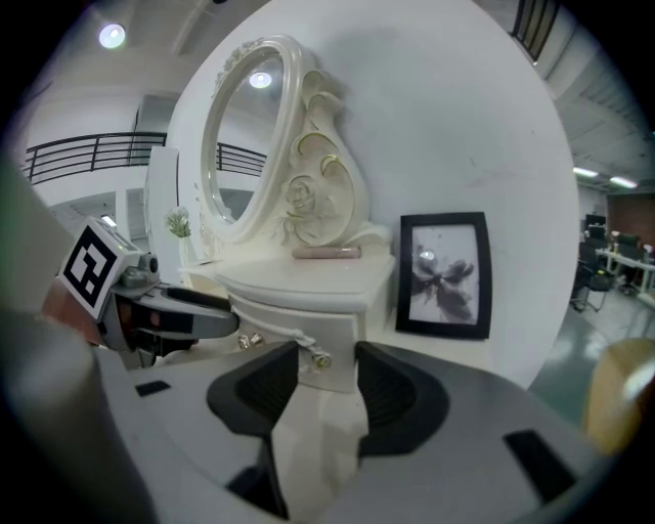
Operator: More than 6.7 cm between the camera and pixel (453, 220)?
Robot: Yes
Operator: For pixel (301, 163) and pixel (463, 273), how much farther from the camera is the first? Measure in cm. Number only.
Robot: 7.6
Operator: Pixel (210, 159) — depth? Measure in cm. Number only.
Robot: 43.3
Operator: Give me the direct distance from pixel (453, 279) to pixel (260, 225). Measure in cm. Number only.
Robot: 33.8
